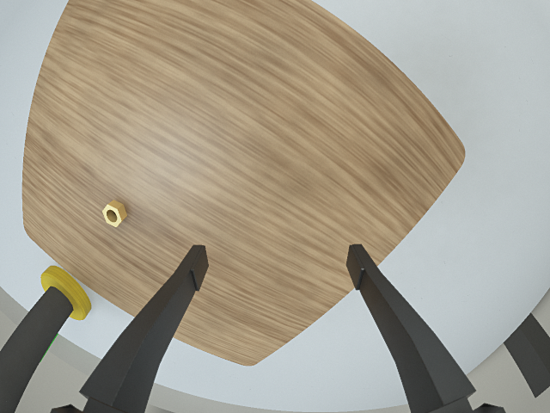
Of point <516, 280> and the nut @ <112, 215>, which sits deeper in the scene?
Point <516, 280>

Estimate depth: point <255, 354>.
26.5 centimeters

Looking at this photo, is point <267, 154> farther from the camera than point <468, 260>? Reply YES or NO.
NO

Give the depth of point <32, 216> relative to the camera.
18.4 centimeters

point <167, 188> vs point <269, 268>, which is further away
Point <269, 268>

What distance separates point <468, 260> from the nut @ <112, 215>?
37.7 centimeters

